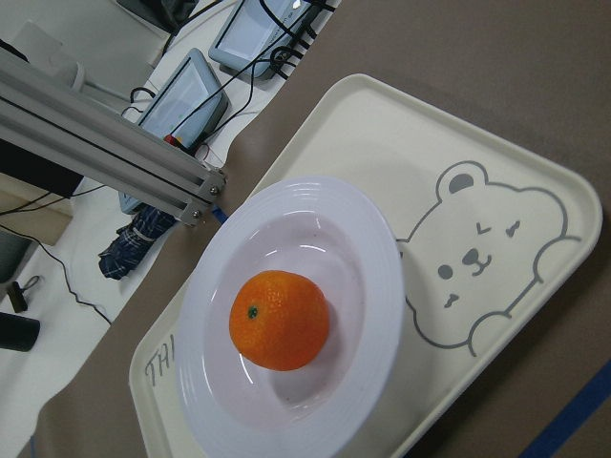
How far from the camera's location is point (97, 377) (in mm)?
515

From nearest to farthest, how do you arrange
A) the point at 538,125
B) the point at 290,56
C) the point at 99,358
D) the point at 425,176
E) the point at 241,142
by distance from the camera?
1. the point at 538,125
2. the point at 425,176
3. the point at 241,142
4. the point at 99,358
5. the point at 290,56

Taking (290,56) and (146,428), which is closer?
(146,428)

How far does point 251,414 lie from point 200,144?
560mm

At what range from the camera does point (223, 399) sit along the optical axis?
315mm

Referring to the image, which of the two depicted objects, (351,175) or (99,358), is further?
(99,358)

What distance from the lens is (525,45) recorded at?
1.018 ft

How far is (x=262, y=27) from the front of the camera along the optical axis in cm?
73.2

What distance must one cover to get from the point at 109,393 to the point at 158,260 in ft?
0.511

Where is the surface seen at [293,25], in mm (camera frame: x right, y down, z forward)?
(-19, -291, 635)

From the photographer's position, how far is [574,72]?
280mm

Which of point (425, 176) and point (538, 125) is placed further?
point (425, 176)

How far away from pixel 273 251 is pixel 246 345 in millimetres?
99

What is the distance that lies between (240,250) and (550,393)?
234 millimetres

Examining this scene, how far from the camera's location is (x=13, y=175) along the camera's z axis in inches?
41.00

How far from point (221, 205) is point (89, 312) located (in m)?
0.505

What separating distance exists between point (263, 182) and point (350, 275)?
0.162 m

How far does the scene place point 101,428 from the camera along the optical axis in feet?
1.550

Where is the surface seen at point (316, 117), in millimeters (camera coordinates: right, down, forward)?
(9, -104, 418)

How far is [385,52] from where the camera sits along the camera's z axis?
0.402 metres

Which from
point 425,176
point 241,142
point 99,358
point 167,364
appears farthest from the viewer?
point 99,358

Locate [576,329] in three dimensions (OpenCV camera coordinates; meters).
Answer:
(0.141, 0.053, 0.230)

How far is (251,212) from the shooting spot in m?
0.365
